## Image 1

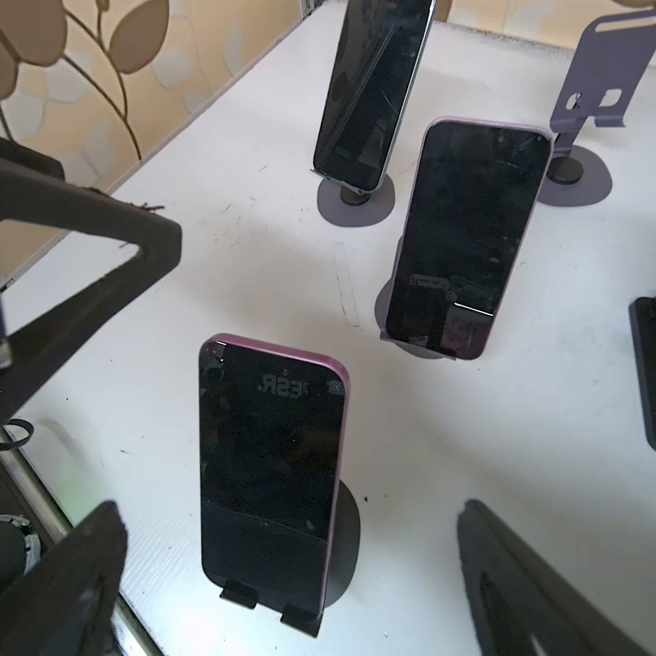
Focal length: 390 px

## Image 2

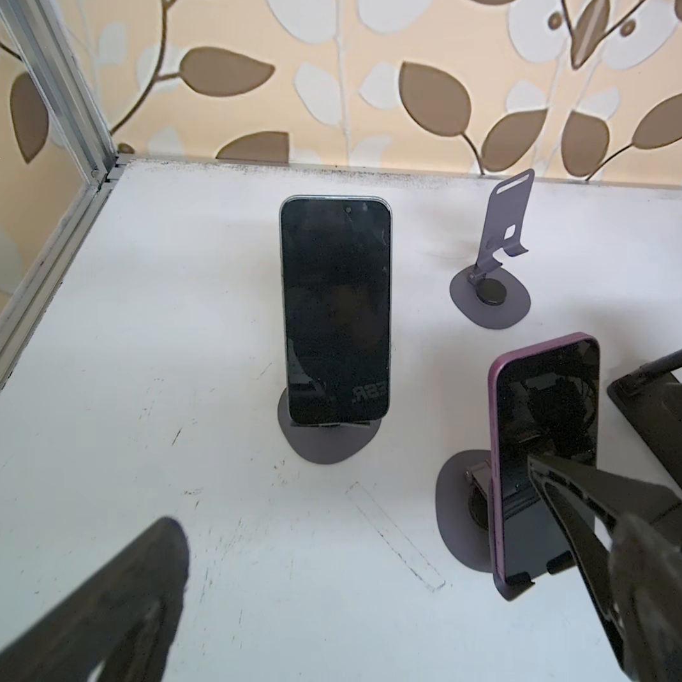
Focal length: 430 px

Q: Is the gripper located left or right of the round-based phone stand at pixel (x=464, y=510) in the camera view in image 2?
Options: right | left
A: left
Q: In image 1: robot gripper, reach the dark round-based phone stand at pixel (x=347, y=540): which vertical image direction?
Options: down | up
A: down
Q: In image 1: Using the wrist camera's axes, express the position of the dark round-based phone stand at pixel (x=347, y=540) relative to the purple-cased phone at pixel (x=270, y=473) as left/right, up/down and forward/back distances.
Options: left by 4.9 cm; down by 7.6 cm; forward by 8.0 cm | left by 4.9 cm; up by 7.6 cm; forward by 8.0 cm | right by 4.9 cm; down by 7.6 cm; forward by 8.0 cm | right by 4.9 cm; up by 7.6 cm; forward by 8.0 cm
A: right by 4.9 cm; down by 7.6 cm; forward by 8.0 cm
